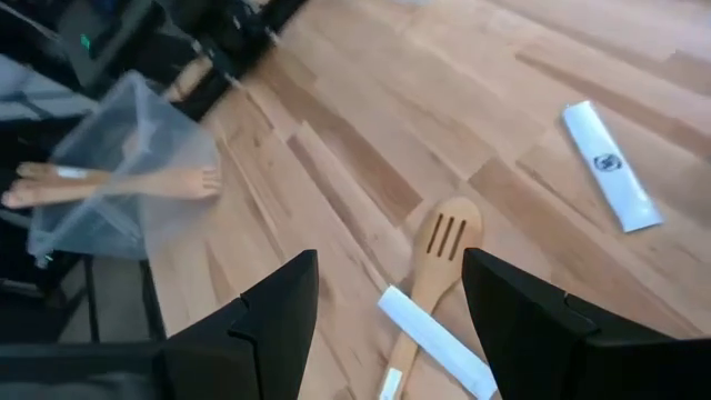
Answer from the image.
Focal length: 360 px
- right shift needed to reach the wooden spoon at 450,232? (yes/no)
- yes
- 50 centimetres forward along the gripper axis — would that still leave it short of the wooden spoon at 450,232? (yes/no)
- no
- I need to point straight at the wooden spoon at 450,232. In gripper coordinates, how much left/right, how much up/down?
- right 7.5 centimetres; down 9.8 centimetres
